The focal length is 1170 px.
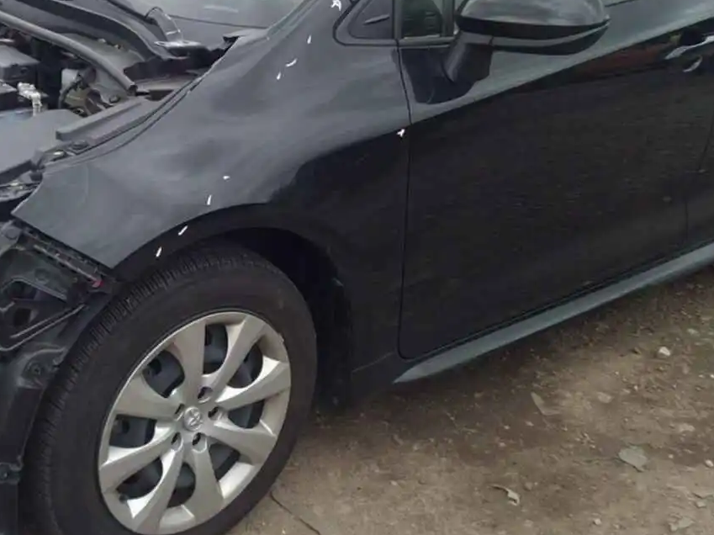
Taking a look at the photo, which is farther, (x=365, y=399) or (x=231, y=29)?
(x=365, y=399)

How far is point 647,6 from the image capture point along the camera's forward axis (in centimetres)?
353

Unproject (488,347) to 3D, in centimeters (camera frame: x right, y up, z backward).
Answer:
(37, -22, -344)

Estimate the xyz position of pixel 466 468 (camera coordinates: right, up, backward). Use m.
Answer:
(0.30, -0.57, -3.48)

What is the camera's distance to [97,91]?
279 cm

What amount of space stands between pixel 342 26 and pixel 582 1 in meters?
0.58

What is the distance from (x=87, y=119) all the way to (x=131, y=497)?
0.89m

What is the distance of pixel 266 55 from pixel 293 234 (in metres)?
0.43

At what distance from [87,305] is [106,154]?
33cm

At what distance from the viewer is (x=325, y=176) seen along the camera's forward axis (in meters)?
2.77

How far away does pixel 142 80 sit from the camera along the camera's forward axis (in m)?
2.69

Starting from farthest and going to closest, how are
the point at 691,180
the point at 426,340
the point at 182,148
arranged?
the point at 691,180 → the point at 426,340 → the point at 182,148

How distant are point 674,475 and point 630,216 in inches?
30.5

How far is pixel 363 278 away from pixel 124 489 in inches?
30.8

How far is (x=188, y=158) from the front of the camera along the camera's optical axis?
254cm

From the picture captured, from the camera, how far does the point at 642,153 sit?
3654mm

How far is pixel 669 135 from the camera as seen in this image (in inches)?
146

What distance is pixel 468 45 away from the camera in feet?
9.75

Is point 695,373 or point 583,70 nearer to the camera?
point 583,70

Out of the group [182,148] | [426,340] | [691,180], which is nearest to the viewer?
[182,148]

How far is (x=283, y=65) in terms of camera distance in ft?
8.96

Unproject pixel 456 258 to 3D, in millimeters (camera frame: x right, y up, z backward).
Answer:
(262, 27, -3221)
